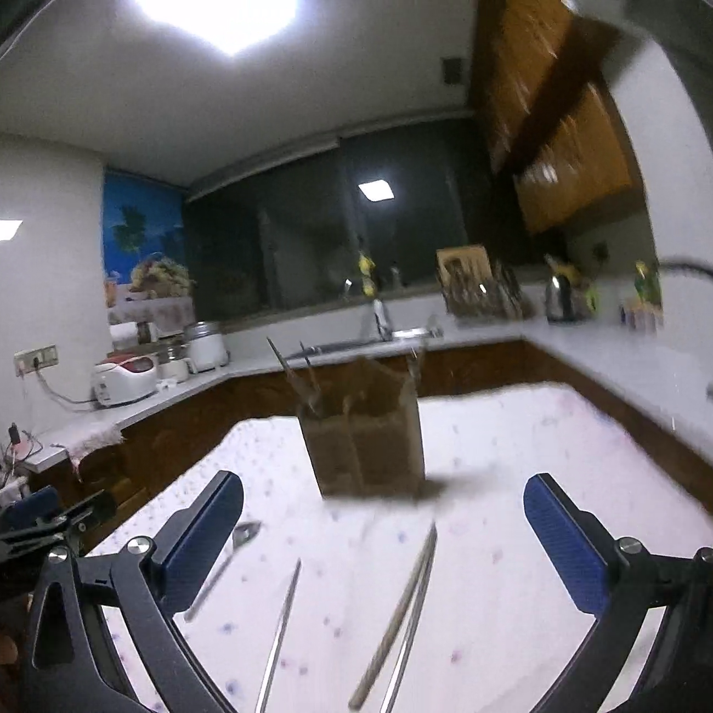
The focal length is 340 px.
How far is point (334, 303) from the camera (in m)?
1.983
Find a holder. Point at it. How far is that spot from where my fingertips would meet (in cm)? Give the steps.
Where the fingertips would meet: at (382, 467), depth ~ 12.9 cm
Holder: at (366, 439), depth ~ 40.5 cm
Forward = object depth - fingertip depth = 40.5 - 12.9 = 27.6 cm
Right of the fingertips ~ -1.7 cm
Down from the fingertips ~ 4.2 cm
Total distance = sqrt(forward**2 + right**2 + down**2) = sqrt(27.6**2 + (-1.7)**2 + 4.2**2) = 28.0 cm
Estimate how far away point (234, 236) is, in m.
2.091
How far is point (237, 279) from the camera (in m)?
2.146
